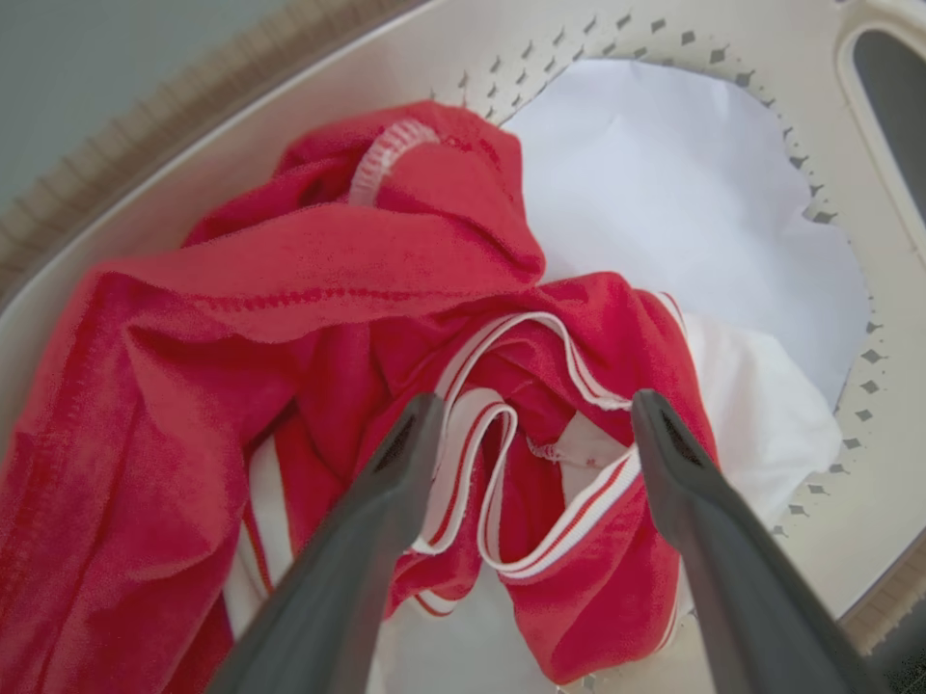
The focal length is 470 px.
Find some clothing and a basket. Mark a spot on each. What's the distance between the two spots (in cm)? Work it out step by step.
Clothing: at (122, 493), depth: about 12.5 cm
Basket: at (340, 59), depth: about 12.8 cm
Offset in the image plane: about 13.4 cm
Depth offset = 12.8 - 12.5 = 0.3 cm
Straight-line distance = sqrt(offset in the image plane^2 + depth offset^2) = sqrt(13.4^2 + 0.3^2) = 13.4 cm
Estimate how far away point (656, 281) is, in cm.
21.8
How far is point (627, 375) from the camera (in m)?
0.165
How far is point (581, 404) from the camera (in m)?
0.162
